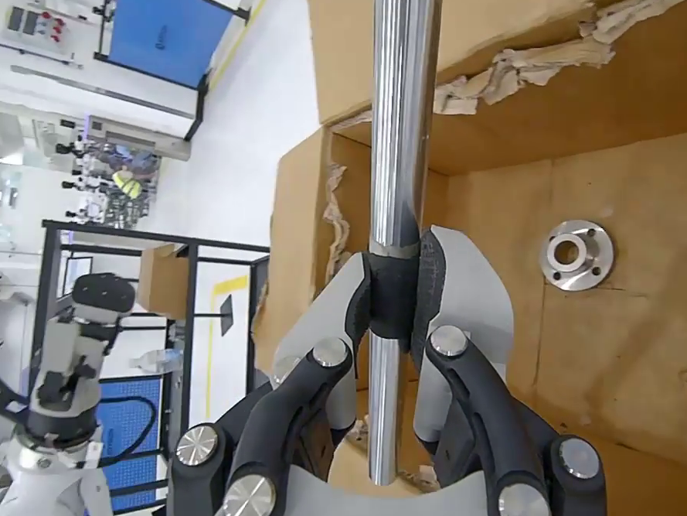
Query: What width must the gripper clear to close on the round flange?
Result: 53 mm
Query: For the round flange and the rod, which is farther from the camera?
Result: the round flange
